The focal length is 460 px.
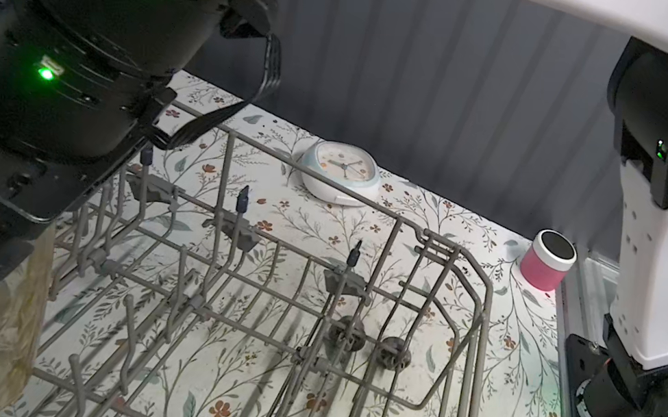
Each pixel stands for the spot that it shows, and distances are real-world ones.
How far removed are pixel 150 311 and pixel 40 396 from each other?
0.09 meters

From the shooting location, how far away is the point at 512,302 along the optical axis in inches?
22.40

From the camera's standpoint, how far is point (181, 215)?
0.55 meters

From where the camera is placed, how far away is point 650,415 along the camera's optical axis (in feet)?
1.25

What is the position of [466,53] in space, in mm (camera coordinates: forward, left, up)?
(623, -189, 205)

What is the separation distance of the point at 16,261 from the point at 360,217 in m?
0.42

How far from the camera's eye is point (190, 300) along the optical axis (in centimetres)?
46.6

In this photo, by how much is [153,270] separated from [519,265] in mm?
447

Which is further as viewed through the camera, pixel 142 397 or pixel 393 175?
pixel 393 175

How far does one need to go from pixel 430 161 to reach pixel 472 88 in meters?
0.14

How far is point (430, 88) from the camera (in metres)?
0.67

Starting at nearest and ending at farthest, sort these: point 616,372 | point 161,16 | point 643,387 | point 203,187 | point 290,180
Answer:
point 161,16 < point 643,387 < point 616,372 < point 203,187 < point 290,180

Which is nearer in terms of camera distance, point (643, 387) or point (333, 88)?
point (643, 387)

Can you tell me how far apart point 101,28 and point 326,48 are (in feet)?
1.77

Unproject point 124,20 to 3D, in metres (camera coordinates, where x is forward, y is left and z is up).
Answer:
(0.191, 0.071, 0.063)

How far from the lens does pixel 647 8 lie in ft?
0.59

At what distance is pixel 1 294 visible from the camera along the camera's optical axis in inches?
10.59

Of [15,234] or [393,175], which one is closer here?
[15,234]

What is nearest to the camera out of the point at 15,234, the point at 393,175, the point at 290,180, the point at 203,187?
the point at 15,234

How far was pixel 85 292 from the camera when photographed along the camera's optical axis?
46.0cm

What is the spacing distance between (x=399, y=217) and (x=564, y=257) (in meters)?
0.35

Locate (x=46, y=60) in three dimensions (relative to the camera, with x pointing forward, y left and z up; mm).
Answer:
(203, 100, 51)

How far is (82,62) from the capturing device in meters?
0.20
